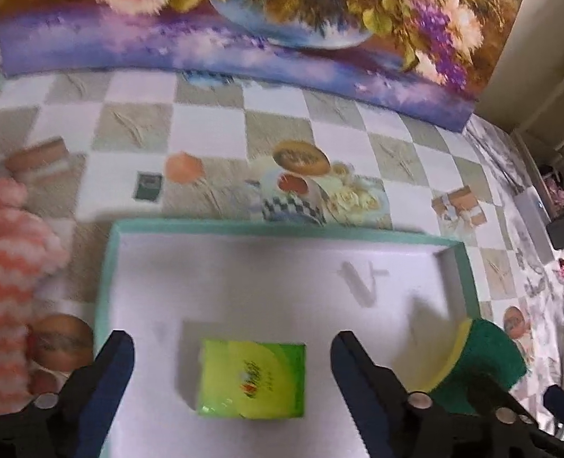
<question>I'm checking: the teal-rimmed tray @ (105, 311) further than 30 centimeters from the camera?</question>
<answer>No</answer>
<question>The counter @ (179, 120) vs the green tissue pack @ (252, 381): how much deeper into the scene is the first?</question>
<answer>9.8 centimeters</answer>
<question>Let me know the depth of the point at (411, 273).</question>
<answer>27.0 centimeters</answer>
<question>So which is further, the point at (81, 220) or the point at (81, 75)?</question>
<answer>The point at (81, 75)</answer>
<question>Not the pixel distance, the real one: how far is the point at (81, 75) from the point at (3, 126)?</question>
<answer>9.6 centimeters</answer>
<question>Where along the depth axis is the point at (3, 126), counting from the camera?</question>
<answer>21.0 centimeters</answer>
<question>Find the depth of the point at (356, 457).</question>
<answer>18.8 centimeters</answer>
<question>what is distance of the point at (408, 190) to the camera</question>
<answer>31.4 centimeters</answer>
